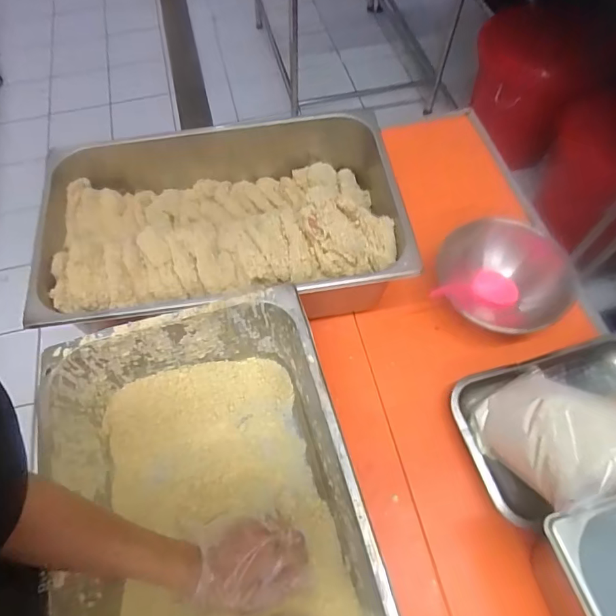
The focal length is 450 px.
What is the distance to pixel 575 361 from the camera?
685mm

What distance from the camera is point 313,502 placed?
1.917 ft

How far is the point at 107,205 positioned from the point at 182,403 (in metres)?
0.356

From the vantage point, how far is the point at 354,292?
2.243ft

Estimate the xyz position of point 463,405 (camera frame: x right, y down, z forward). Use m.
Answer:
(0.218, 0.138, 0.643)

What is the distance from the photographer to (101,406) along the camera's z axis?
2.027ft

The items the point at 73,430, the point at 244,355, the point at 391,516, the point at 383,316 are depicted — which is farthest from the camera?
the point at 383,316

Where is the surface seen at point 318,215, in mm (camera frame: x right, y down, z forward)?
(14, -129, 634)

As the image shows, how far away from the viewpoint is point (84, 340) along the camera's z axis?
1.791 feet

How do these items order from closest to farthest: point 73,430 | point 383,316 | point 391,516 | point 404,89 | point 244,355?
point 73,430 → point 391,516 → point 244,355 → point 383,316 → point 404,89

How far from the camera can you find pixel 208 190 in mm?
790

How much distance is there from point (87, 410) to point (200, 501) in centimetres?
19.4

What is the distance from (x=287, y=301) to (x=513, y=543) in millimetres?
409

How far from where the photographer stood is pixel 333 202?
679 mm

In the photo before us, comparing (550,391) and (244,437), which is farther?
(244,437)

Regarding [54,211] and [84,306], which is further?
[54,211]

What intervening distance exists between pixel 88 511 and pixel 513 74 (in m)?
1.944

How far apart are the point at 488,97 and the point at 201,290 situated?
1.660m

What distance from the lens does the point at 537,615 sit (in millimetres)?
527

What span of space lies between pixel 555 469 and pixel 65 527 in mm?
513

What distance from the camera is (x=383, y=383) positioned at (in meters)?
0.699

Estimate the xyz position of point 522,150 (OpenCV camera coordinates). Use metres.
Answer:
(0.903, -0.662, 1.944)

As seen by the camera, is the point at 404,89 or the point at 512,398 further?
the point at 404,89
